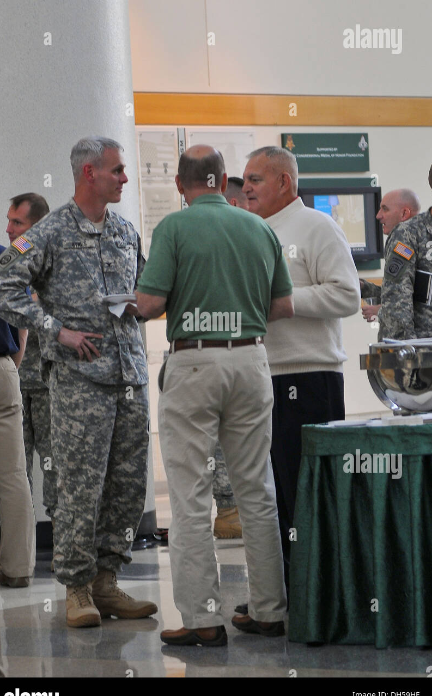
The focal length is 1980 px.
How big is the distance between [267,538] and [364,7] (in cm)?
896

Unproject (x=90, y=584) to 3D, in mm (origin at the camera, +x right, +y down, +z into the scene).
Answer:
(-445, 841, 7046)

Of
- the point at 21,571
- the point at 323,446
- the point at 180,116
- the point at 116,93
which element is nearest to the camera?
the point at 323,446

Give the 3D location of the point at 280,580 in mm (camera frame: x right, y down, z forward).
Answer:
(206, 746, 6372)

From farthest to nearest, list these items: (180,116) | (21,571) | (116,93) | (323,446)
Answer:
(180,116), (116,93), (21,571), (323,446)

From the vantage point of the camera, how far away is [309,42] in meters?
14.4

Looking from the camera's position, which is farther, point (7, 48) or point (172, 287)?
point (7, 48)

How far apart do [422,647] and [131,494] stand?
154 centimetres

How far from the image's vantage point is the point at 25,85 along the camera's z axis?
32.0 feet

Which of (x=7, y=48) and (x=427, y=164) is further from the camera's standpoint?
(x=427, y=164)

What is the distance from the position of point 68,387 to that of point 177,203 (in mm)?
6832

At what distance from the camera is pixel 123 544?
708 cm

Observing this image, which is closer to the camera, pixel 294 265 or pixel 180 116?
pixel 294 265

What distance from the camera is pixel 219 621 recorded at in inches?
244

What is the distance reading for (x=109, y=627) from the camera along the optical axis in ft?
22.8

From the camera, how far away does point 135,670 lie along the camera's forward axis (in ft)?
19.1

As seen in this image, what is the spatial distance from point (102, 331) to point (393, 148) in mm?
8490

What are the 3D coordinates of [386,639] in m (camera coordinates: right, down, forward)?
(0.50, 0.86, 5.86)

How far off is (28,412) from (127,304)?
8.83ft

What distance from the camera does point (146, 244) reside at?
43.5 ft

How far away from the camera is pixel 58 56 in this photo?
980cm

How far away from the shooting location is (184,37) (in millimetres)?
13609

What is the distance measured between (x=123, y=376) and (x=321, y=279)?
2.53 ft
